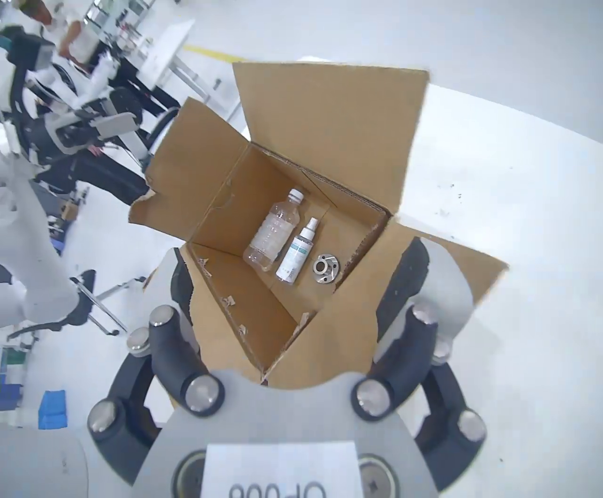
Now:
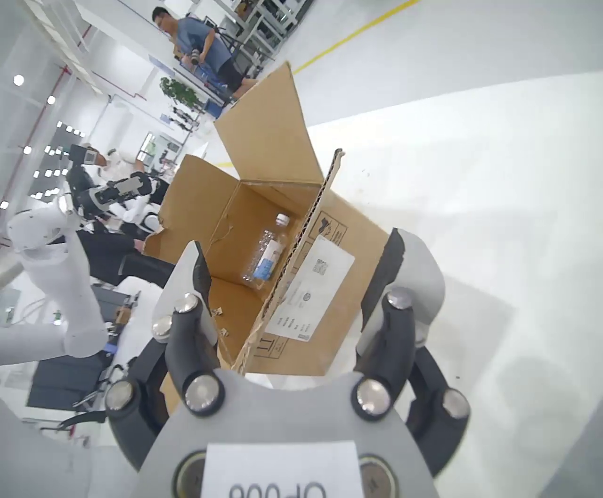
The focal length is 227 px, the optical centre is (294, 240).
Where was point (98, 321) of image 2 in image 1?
[66, 285]
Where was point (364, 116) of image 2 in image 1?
[468, 101]
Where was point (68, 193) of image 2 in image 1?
[9, 121]
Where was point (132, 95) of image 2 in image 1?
out of view
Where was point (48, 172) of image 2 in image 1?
out of view
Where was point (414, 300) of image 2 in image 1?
moved
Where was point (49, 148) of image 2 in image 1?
out of view
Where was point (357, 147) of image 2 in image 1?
[449, 146]
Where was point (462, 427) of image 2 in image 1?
on the gripper
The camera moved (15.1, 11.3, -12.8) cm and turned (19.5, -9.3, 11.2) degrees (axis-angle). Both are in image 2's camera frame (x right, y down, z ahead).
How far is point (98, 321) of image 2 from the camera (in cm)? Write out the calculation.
In image 1: (66, 285)
Lens distortion: too large to triangulate
Depth: about 55.7 cm
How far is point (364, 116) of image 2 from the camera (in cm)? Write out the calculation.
In image 1: (468, 101)
Lens distortion: too large to triangulate
Depth: about 49.8 cm
